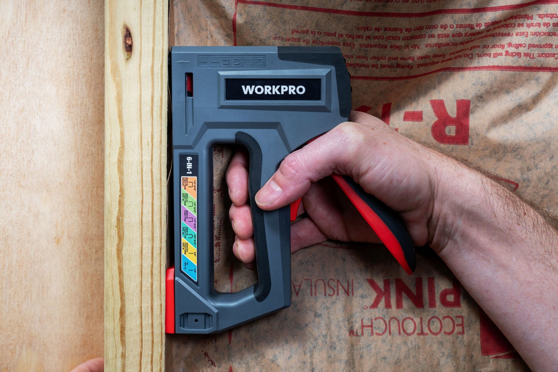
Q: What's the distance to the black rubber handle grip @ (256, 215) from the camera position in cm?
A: 24.4 centimetres
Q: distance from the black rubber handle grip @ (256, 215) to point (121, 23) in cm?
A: 13.5 centimetres
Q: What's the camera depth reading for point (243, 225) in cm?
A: 25.6 centimetres
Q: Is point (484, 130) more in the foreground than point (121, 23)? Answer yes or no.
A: no
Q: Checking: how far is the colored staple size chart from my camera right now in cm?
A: 24.2 centimetres
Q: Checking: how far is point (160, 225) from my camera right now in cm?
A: 23.6 centimetres
